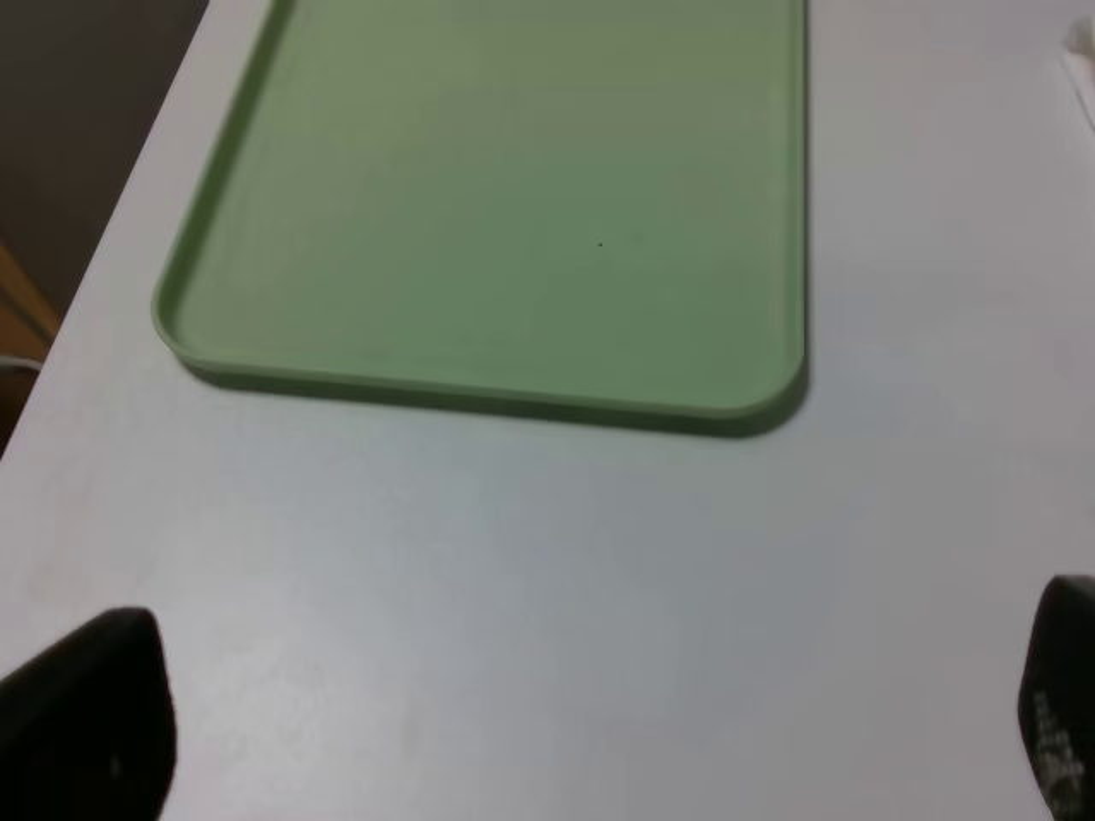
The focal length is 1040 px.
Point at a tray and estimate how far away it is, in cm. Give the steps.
Location: (514, 223)
Opposite edges: (191, 215), (807, 218)
Size in pixels = √((807 - 191)² + (218 - 215)²) = 616 px
Real size ≈ 26.9 cm
Depth = focal length × real size / size in pixels = 1040 × 26.9 / 616 = 45.4 cm
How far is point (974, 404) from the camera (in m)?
0.409
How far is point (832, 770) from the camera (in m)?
0.339
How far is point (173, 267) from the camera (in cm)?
44.0
